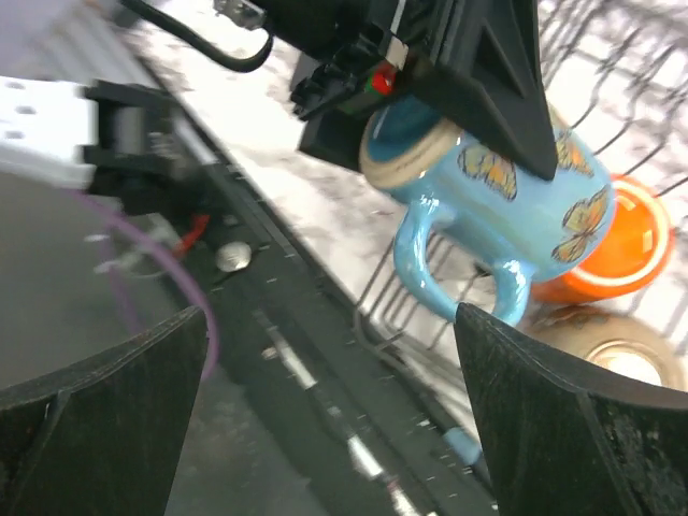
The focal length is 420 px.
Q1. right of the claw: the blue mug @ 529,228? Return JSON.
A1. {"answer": true}

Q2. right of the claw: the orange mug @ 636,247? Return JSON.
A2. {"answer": true}

